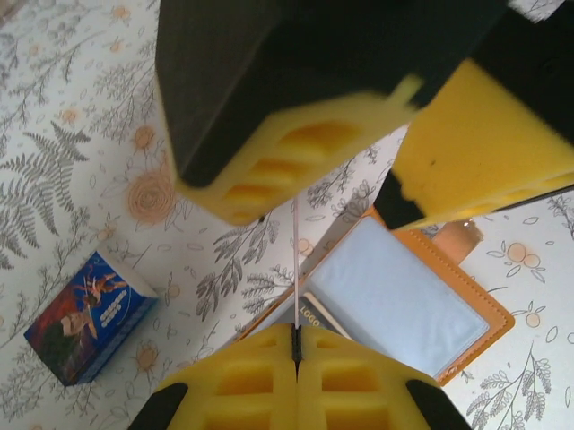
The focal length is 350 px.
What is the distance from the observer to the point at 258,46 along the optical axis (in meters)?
0.034

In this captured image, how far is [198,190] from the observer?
63 mm

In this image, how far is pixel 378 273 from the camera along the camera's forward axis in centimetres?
21.6

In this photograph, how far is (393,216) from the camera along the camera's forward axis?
127 mm

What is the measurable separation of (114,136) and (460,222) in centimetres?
28.0

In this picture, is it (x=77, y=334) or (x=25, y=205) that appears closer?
(x=77, y=334)

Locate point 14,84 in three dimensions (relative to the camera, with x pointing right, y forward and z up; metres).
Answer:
(-0.266, 0.334, 0.127)

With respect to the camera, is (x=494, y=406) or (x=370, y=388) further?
(x=494, y=406)

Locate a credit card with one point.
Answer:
[294, 255]

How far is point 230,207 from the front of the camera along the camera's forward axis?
2.92 inches

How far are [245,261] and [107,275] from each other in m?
0.093

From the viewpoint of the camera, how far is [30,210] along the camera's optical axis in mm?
291

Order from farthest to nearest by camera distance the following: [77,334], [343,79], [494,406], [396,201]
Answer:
[77,334], [494,406], [396,201], [343,79]

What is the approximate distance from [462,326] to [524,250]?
0.236ft

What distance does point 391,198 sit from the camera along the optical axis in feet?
0.418

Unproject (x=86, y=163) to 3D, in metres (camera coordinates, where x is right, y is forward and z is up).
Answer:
(-0.174, 0.296, 0.045)

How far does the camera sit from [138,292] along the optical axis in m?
0.229

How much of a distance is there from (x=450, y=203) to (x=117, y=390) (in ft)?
0.816
